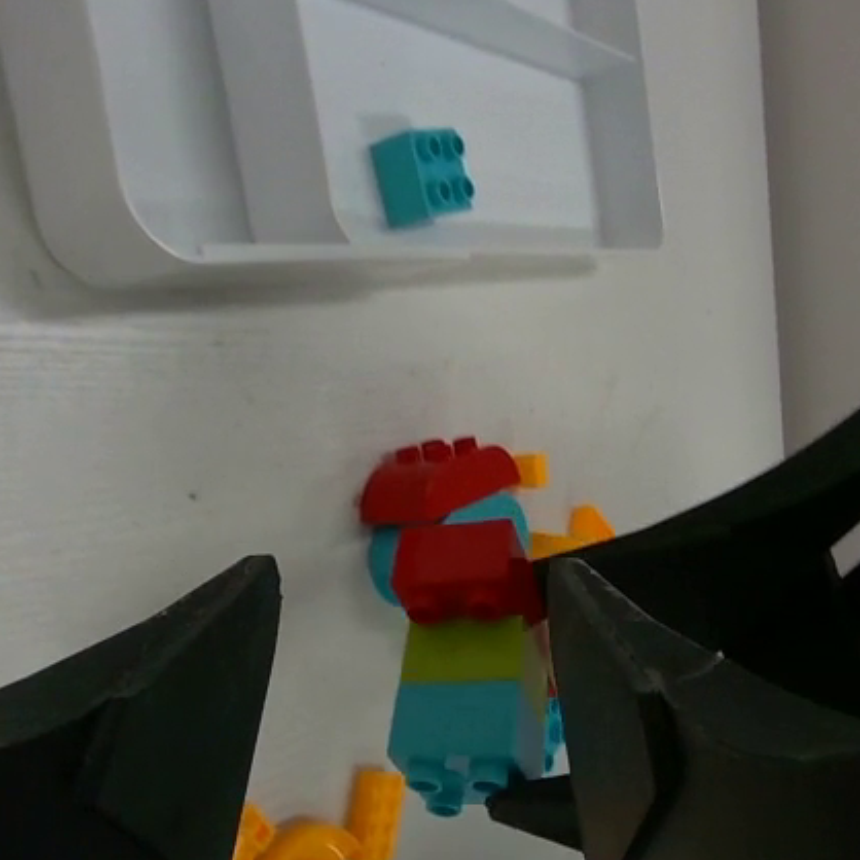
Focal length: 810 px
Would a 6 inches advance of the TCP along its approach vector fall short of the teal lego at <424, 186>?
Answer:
yes
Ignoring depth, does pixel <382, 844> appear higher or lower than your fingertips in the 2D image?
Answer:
lower
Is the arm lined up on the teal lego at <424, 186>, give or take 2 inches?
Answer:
yes
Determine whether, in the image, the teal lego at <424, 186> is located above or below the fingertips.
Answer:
above
